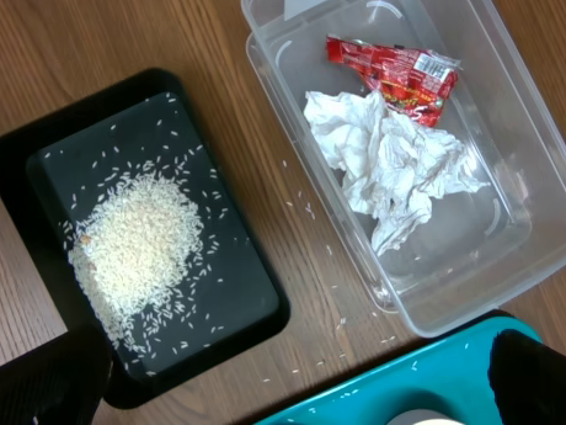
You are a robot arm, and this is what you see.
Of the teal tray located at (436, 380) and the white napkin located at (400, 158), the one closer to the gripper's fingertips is the white napkin.
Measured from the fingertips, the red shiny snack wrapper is 350 mm away.
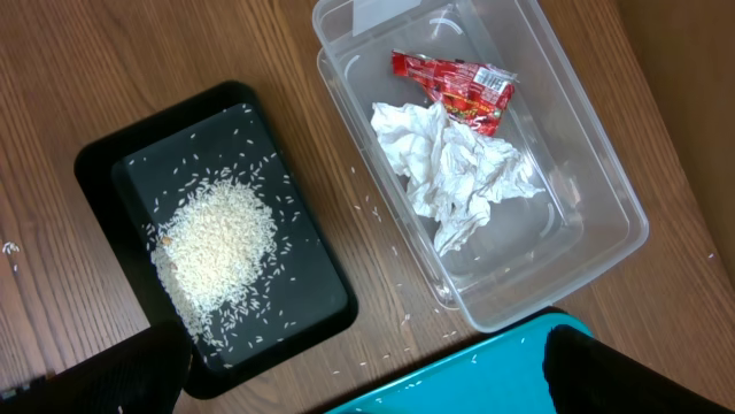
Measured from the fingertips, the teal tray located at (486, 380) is 381 mm away.
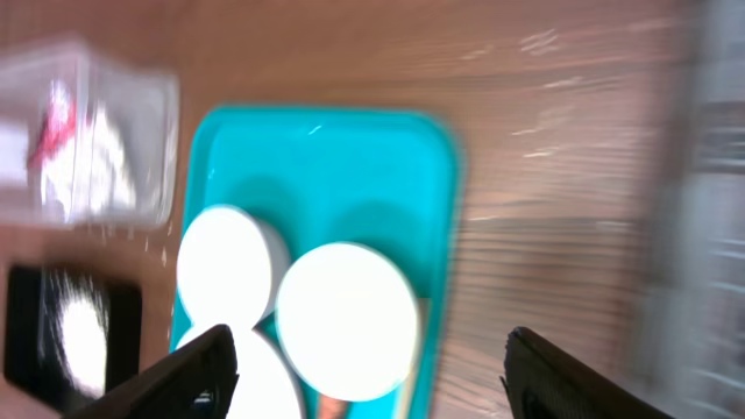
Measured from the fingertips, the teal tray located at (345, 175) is 263 mm away.
